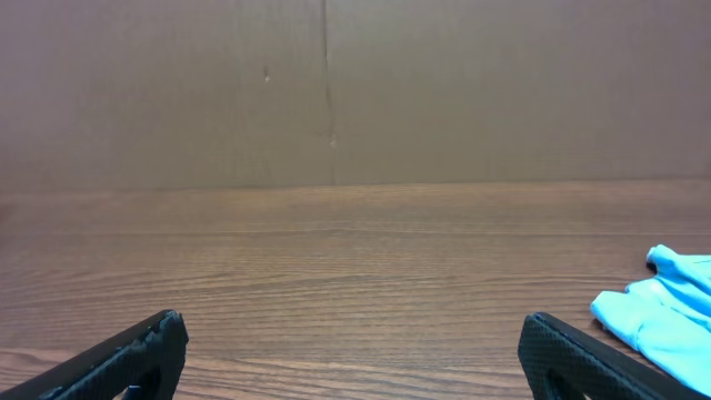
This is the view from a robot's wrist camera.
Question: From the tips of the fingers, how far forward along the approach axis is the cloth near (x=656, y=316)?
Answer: Approx. 17.2 centimetres

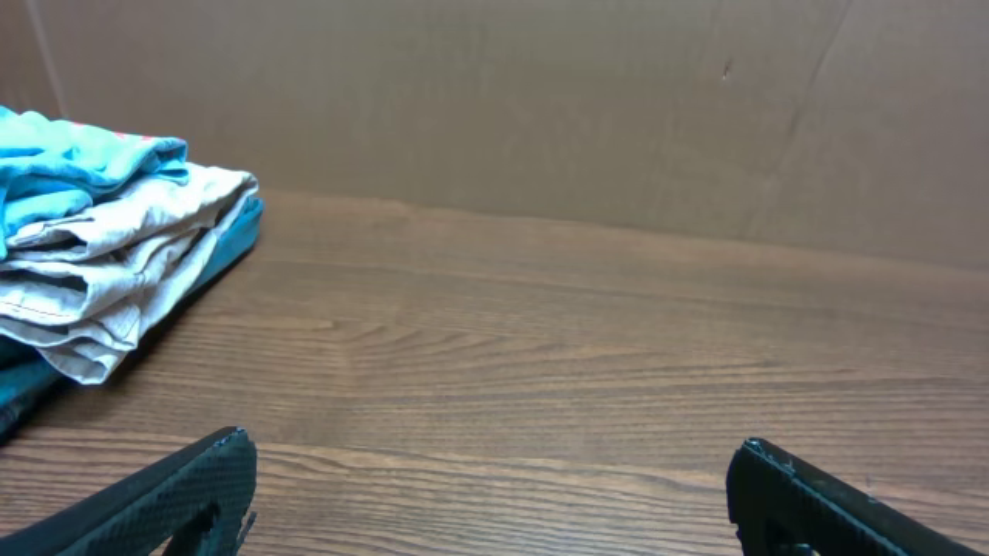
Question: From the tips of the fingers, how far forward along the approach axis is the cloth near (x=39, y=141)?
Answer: Approx. 24.9 centimetres

